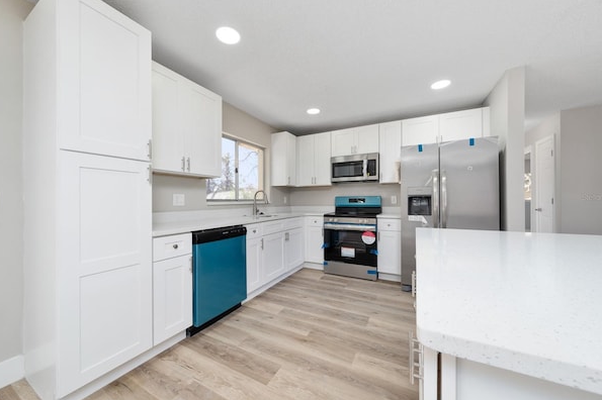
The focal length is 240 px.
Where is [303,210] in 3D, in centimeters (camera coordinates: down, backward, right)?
(20, -446, 3)

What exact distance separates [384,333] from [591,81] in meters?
3.60

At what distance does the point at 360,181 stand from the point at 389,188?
20.3 inches

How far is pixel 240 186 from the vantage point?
334 centimetres

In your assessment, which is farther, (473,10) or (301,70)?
(301,70)

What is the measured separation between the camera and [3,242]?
1.38 metres

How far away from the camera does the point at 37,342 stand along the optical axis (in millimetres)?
1327

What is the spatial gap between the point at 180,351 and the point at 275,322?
78cm

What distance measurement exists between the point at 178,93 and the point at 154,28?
1.58 feet

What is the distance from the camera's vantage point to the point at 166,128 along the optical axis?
198 centimetres

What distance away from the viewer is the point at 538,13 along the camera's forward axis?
1650 millimetres

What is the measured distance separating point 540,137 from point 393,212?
10.4ft

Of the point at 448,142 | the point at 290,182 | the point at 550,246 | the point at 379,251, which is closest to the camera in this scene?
the point at 550,246

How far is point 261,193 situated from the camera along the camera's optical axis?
371 centimetres

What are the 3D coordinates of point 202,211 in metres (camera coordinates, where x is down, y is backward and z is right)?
(0.13, -2.69, -1.14)

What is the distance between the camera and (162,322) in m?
1.66

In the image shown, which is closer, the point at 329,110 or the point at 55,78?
the point at 55,78

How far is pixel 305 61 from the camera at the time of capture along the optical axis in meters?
2.16

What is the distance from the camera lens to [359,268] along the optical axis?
11.0ft

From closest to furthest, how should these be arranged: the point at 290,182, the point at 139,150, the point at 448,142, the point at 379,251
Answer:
1. the point at 139,150
2. the point at 448,142
3. the point at 379,251
4. the point at 290,182

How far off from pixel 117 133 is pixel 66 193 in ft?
1.46

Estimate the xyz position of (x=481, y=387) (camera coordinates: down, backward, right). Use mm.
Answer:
(344, -448, 329)

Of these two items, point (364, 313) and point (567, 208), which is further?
point (567, 208)
